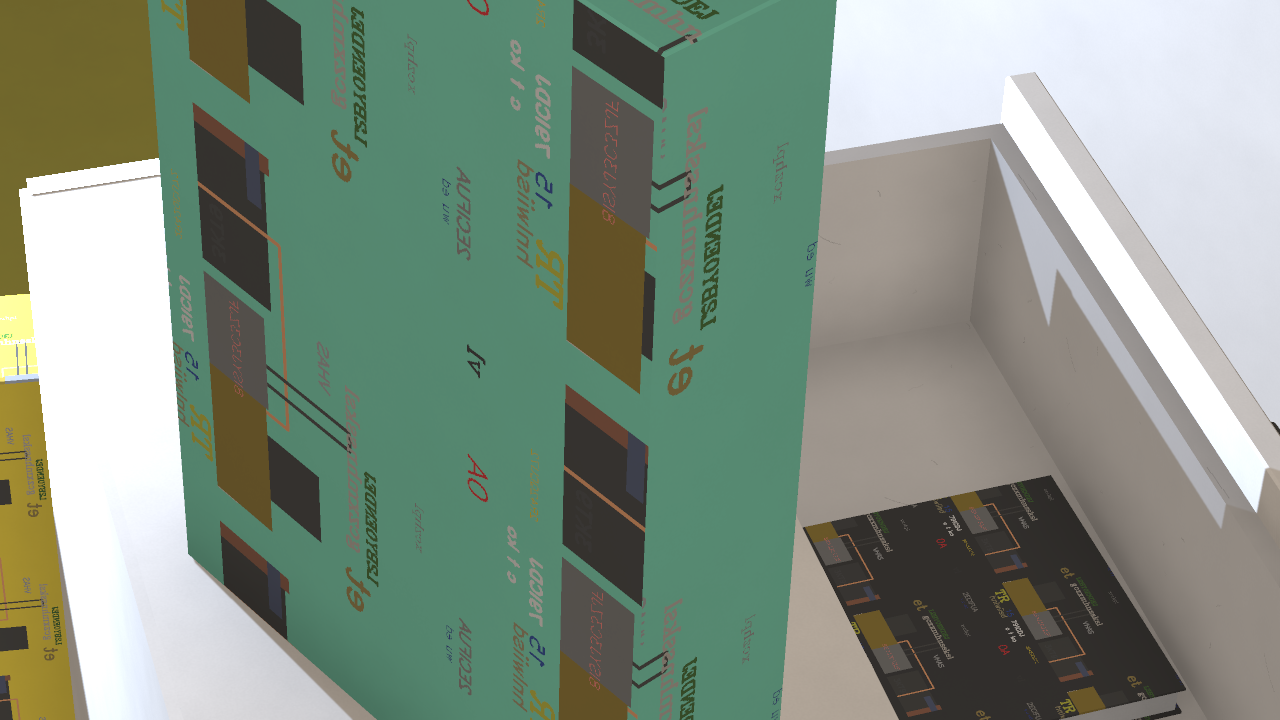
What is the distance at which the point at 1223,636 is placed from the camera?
1.192 metres

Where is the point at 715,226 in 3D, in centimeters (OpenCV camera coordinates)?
(1.8, -3.2, 82.8)

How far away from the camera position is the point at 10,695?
4.686ft

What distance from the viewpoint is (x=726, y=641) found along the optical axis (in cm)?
92.8

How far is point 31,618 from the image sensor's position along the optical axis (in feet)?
4.602

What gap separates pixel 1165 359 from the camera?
1221mm

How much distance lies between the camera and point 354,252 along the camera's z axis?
92.7 centimetres

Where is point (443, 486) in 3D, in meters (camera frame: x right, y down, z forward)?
(-0.053, 0.034, 0.944)

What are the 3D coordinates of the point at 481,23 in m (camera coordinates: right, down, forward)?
(-0.038, -0.080, 0.833)

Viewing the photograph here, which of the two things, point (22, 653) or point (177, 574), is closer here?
point (177, 574)

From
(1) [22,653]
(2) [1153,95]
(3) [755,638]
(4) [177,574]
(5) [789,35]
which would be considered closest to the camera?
(5) [789,35]

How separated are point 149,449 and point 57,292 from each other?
0.089m

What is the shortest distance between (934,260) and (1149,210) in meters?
0.315

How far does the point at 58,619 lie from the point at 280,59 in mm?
544

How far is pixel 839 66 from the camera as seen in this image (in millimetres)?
1768

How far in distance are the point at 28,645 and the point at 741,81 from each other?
688 mm

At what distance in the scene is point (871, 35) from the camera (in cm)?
173.9

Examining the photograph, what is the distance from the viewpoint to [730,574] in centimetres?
91.3

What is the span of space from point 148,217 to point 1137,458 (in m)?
0.360

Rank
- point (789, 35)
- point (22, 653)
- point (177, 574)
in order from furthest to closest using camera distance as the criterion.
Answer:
1. point (22, 653)
2. point (177, 574)
3. point (789, 35)

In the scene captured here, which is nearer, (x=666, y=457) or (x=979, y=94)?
(x=666, y=457)

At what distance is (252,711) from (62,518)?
276 millimetres
